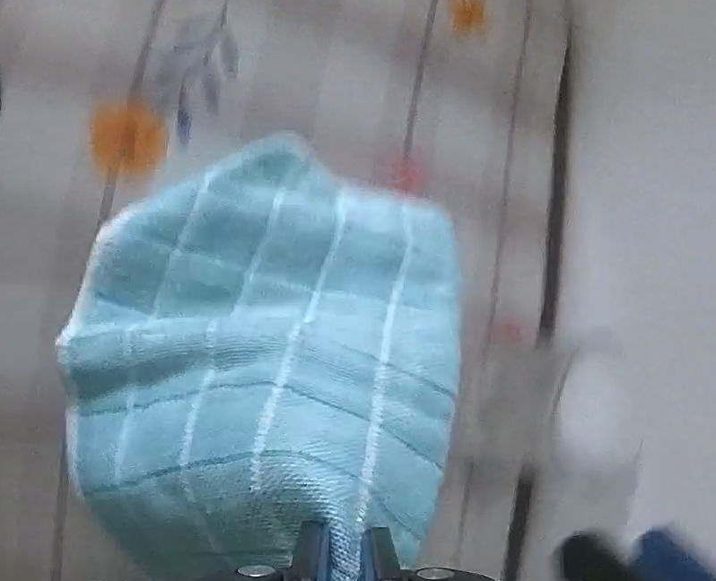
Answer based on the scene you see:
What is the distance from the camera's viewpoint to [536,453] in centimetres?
34.8

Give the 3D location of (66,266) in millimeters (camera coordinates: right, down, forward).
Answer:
(-116, -12, 254)

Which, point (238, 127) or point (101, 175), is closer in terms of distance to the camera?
point (101, 175)

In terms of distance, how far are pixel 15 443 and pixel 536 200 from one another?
0.319 metres

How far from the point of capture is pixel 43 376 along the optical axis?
0.244 meters

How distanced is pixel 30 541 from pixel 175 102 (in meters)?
0.195

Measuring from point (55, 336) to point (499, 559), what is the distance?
0.276 meters

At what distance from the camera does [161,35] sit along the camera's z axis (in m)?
0.279

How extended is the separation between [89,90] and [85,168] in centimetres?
3.5

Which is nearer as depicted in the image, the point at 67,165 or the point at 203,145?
the point at 67,165

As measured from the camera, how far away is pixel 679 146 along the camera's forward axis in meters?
0.346

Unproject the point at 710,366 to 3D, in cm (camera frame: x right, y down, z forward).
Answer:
(17.9, 3.3, 30.8)

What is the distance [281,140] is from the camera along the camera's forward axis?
310 millimetres

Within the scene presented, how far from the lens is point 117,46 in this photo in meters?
0.268

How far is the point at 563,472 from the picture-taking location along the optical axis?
370mm

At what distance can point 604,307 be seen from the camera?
14.70 inches

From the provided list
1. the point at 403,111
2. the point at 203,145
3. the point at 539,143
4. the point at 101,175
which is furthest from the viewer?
the point at 539,143
